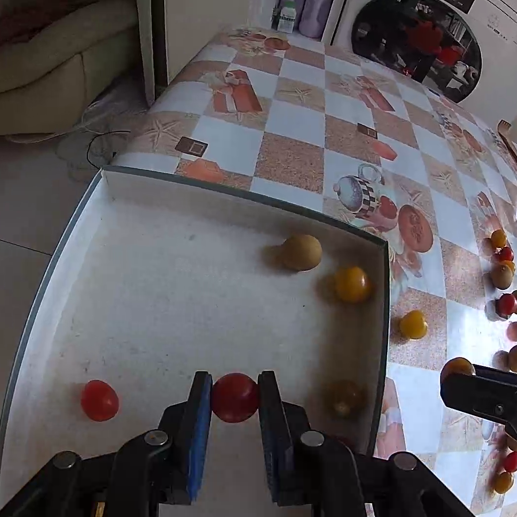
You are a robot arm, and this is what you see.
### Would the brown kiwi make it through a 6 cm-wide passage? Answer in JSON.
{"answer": true}

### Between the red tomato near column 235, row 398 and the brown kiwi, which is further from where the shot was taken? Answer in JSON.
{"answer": "brown kiwi"}

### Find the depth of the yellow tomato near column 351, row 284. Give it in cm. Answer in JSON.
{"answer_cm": 19.2}

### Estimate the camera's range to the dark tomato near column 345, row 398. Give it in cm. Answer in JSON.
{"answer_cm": 16.8}

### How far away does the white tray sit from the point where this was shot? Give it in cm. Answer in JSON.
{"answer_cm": 19.3}

